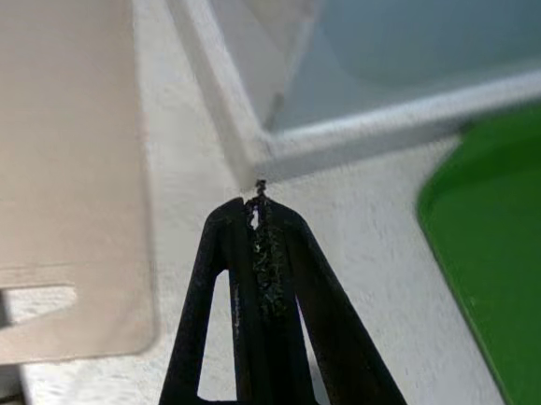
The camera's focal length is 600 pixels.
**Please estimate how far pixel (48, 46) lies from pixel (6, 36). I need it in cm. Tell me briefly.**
Around 3.2 centimeters, point to point.

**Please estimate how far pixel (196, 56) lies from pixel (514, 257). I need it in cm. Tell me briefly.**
Around 26.2 centimeters, point to point.

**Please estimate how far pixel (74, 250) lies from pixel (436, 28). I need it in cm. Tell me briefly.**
Around 25.3 centimeters, point to point.

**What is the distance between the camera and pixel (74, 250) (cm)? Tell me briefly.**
Its depth is about 37.1 centimeters.

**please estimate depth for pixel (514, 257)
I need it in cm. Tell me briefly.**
43.4 centimeters or so.

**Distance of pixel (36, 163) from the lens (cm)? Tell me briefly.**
39.2 centimeters from the camera.

